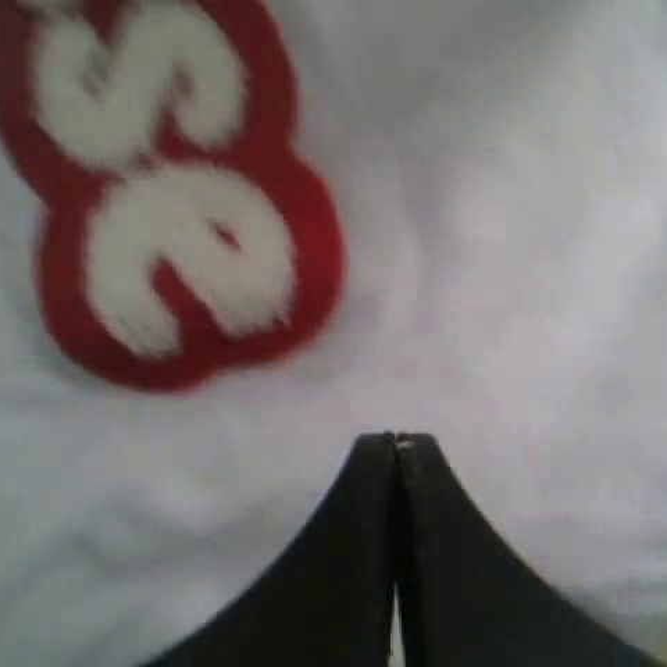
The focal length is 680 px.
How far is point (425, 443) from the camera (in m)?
0.111
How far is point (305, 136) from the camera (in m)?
0.174
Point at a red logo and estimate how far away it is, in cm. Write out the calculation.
Location: (192, 253)
Edge pixels: (43, 201), (290, 136)
Apparent size = √((290 - 43)² + (201 - 136)²) = 255 px
Physical size ≈ 5.5 cm
Distance from the camera = focal length × physical size / apparent size = 680 × 5.5 / 255 = 14.7 cm
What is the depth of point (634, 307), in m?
0.167
